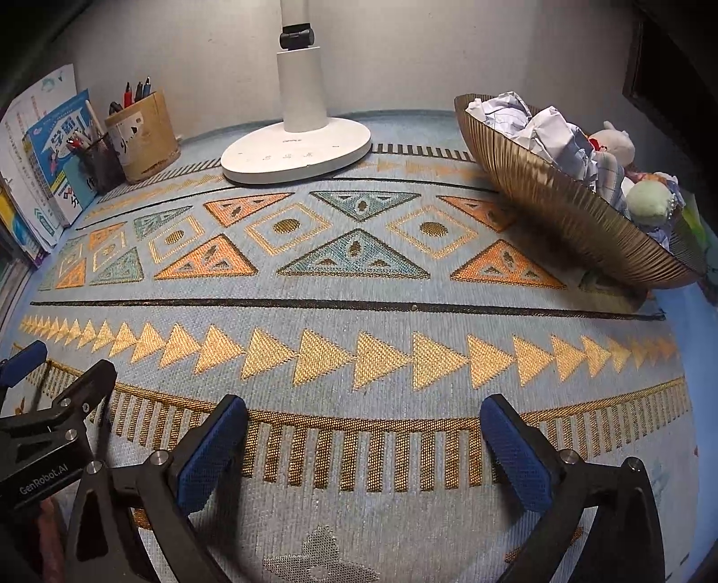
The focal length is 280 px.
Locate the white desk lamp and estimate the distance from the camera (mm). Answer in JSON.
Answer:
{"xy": [298, 152], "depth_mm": 217}

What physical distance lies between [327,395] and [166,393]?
87 mm

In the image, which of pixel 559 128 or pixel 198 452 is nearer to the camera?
pixel 198 452

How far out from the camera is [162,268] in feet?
0.538

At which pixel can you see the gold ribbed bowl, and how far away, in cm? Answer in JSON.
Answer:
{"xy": [560, 197], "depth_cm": 10.7}

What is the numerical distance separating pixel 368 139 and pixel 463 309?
19.8cm

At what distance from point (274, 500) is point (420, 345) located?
97 mm

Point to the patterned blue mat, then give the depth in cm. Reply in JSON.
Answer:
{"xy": [359, 309], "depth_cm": 14.2}

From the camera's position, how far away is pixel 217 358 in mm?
126

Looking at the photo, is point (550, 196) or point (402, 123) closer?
point (550, 196)

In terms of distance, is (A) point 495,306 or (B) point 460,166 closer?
(A) point 495,306

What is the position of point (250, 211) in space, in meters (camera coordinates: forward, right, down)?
(0.193, -0.087, -0.083)

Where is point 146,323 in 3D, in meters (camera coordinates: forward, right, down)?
(0.138, -0.138, 0.003)

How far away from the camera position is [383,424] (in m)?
0.110

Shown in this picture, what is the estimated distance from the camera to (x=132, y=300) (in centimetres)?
14.8

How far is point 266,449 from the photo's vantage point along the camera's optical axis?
0.339 feet

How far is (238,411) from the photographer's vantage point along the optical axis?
0.101 m

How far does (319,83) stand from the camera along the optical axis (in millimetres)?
212

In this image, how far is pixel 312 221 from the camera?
18.3 centimetres
